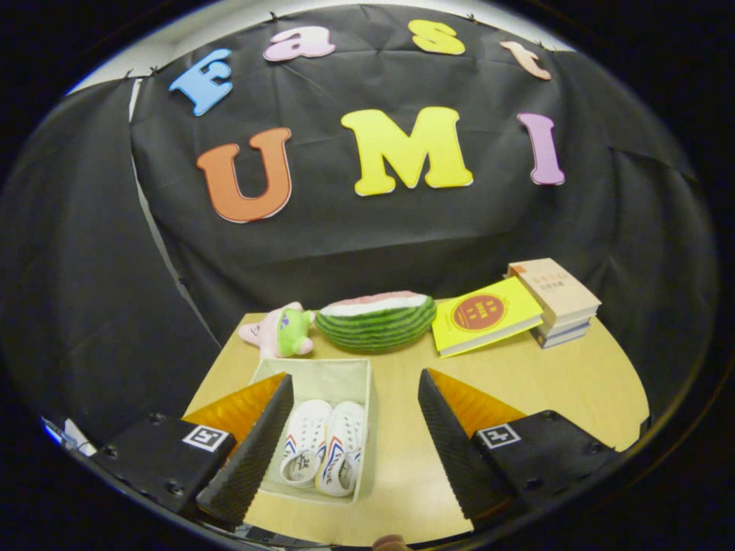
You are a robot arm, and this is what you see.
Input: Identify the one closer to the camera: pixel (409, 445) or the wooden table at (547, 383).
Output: Pixel (409, 445) sits closer.
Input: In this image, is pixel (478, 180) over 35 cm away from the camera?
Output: yes
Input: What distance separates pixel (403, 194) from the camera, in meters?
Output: Pixel (403, 194) sits about 0.560 m away.
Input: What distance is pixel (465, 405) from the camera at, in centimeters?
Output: Somewhere near 9.6 cm.
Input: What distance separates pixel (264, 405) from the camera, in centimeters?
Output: I'd say 9.6 cm.
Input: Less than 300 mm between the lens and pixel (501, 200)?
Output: no
